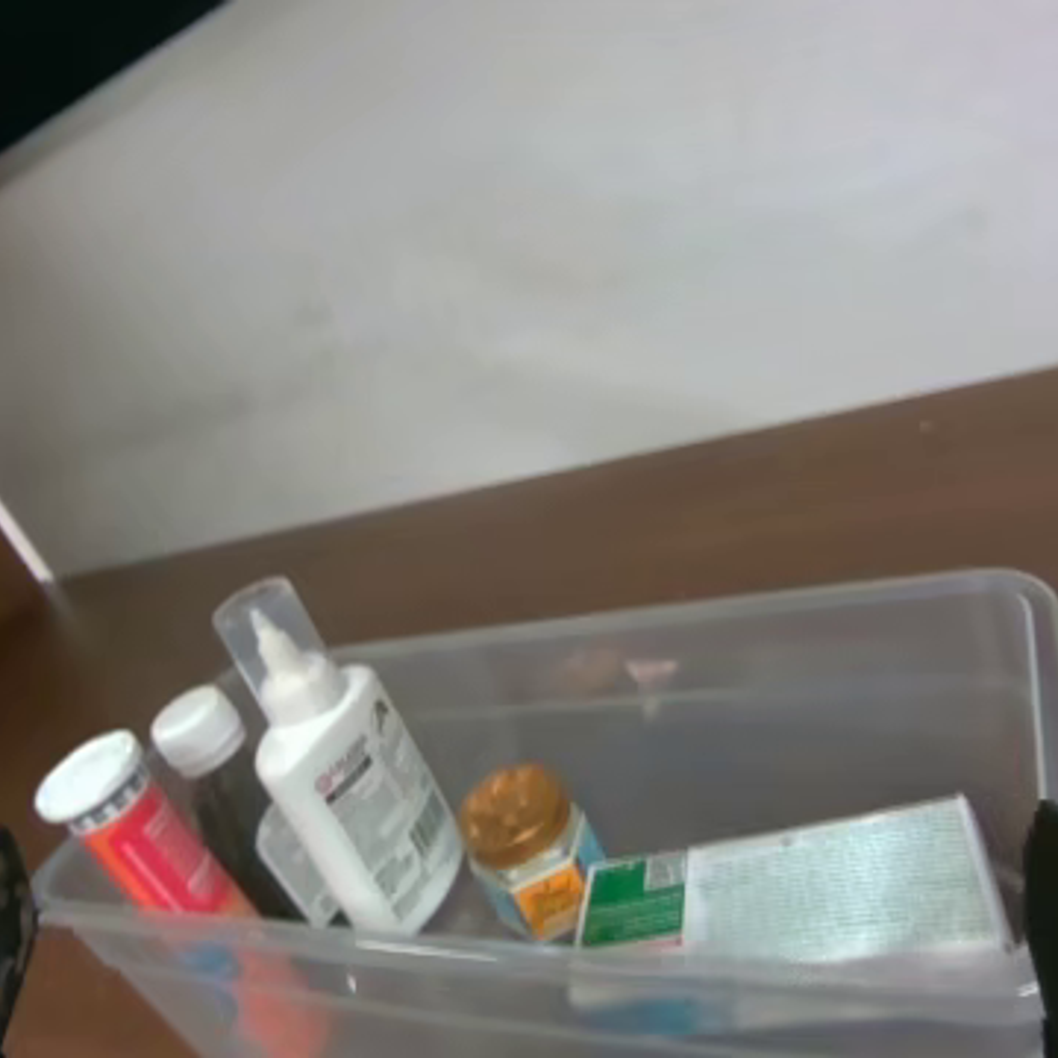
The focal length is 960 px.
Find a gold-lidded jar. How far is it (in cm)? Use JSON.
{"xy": [533, 847], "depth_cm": 31.8}
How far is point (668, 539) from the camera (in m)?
0.57
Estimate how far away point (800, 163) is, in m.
0.55
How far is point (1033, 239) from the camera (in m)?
0.52
